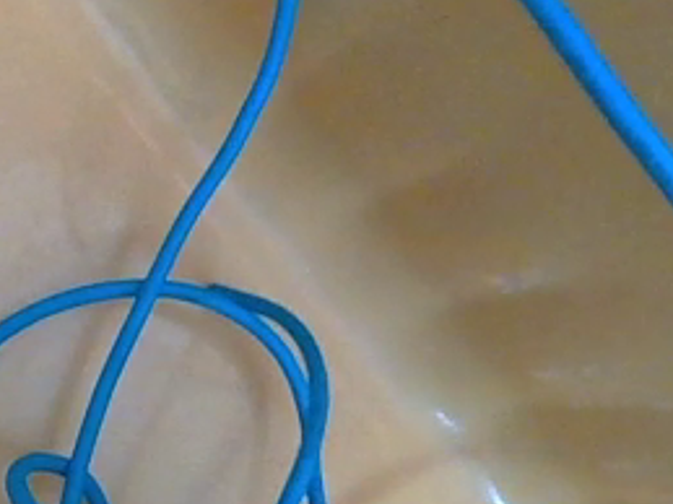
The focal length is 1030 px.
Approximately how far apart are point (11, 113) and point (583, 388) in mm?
68

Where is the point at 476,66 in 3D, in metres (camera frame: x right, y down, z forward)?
(0.012, -0.017, 0.095)

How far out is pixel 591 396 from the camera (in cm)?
11.5

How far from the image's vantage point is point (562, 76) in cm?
8.9

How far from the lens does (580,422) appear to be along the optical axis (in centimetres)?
11.8

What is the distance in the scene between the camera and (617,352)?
0.108m

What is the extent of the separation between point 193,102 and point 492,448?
0.054 m

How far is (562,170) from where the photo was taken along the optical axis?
9.7cm

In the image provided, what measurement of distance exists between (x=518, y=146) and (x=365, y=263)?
2.7 centimetres

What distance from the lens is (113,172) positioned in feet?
0.361

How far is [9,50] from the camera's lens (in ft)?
0.347

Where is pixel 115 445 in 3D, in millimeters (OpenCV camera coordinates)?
(-24, 21, 108)

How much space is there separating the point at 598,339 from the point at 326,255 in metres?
0.031

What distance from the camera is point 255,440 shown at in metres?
0.115
